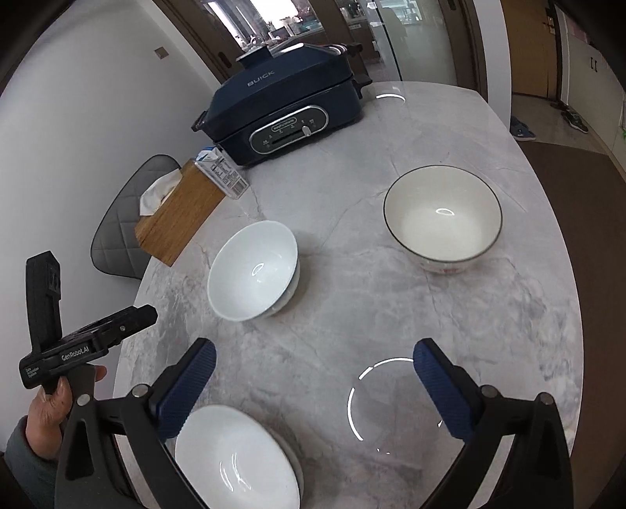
[INFO] the spot at (403, 74) camera depth: 106cm
[INFO] proximity winner the spot at (244, 396) vs the spot at (266, 201): The spot at (244, 396)
[INFO] the spot at (308, 166) to the spot at (370, 158) straight line: 12cm
[INFO] viewer distance to the spot at (370, 158): 36cm
[INFO] camera-to-spot at (308, 166) distance: 41cm
